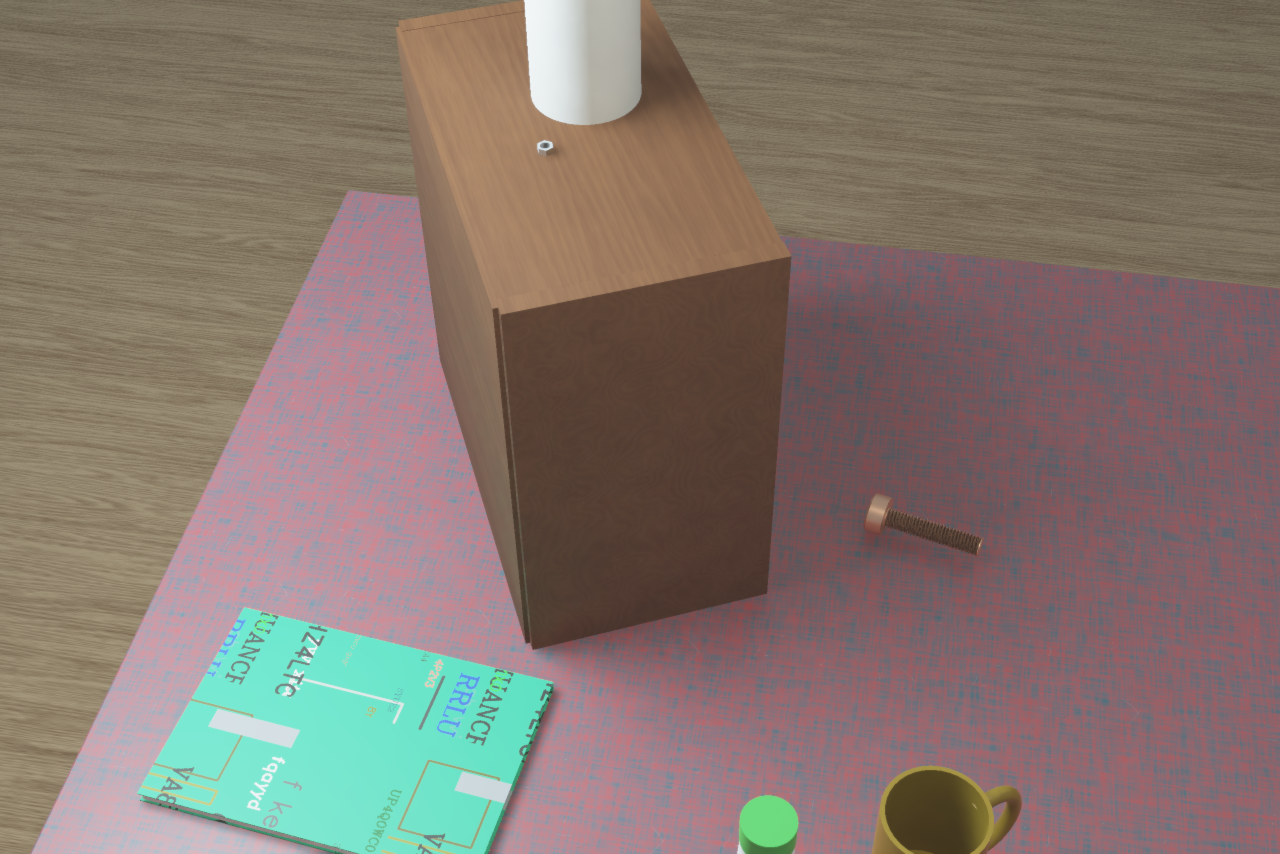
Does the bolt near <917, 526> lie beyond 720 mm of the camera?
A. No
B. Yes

B

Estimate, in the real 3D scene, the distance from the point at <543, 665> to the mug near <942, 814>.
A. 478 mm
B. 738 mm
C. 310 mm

C

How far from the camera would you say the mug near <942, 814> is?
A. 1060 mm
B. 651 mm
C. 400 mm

A

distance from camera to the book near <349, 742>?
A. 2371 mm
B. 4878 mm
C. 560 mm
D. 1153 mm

D

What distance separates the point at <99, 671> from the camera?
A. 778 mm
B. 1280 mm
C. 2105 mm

C

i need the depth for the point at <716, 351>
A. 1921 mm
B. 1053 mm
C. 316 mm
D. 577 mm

B

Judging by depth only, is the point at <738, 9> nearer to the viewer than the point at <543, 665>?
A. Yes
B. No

B

